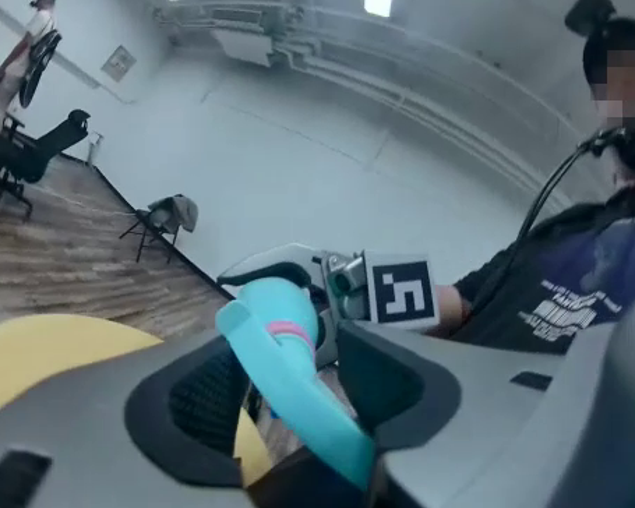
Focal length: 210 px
Query: Is the point at (254, 143) out past 500 centimetres from the camera?
Result: Nope.
Query: How much distance separates the camera from the point at (221, 64)? Tell me briefly.
Result: Close to 258 centimetres.
Query: Is the point at (277, 187) less than 430 centimetres out from the lens?
Result: Yep.
Query: Quick one: depth of the point at (233, 257)? Tell me briefly.
Result: Around 267 centimetres.
Query: From this vantage point, how far off is the point at (486, 168)? Tell me briefly.
Result: 237 centimetres or so.
Query: How far does the point at (247, 180) lie from the point of view of this shot? Tell me briefly.
Result: Estimated at 261 centimetres.
Query: How much distance separates the camera from the point at (207, 77)? Answer in a sentence.
Result: The point at (207, 77) sits about 260 centimetres away.
Query: Between the point at (486, 168) and the point at (221, 64), what's the distance? Answer in a sentence.
Result: I'd say 463 centimetres.
